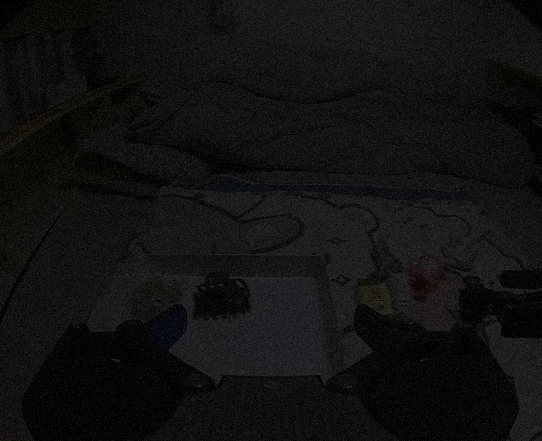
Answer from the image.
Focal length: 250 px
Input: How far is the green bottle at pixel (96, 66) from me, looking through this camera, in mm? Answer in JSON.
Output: {"answer_mm": 748}
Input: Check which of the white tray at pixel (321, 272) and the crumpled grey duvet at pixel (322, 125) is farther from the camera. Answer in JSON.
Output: {"answer": "crumpled grey duvet"}
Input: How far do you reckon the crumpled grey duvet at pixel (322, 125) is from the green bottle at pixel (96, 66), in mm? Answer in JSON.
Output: {"answer_mm": 1097}
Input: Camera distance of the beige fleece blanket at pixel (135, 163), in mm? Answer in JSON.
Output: {"answer_mm": 594}
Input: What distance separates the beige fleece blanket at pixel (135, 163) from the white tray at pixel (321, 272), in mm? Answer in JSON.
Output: {"answer_mm": 560}
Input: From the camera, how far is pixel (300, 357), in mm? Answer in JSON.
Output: {"answer_mm": 329}
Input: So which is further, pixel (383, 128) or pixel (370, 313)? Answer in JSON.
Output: {"answer": "pixel (383, 128)"}
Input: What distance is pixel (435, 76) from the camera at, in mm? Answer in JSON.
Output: {"answer_mm": 920}
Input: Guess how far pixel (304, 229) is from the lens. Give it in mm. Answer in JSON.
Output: {"answer_mm": 526}
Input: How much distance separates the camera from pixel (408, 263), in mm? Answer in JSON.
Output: {"answer_mm": 460}
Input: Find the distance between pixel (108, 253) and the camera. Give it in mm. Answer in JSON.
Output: {"answer_mm": 483}
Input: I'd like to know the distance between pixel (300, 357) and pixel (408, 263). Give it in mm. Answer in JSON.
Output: {"answer_mm": 297}
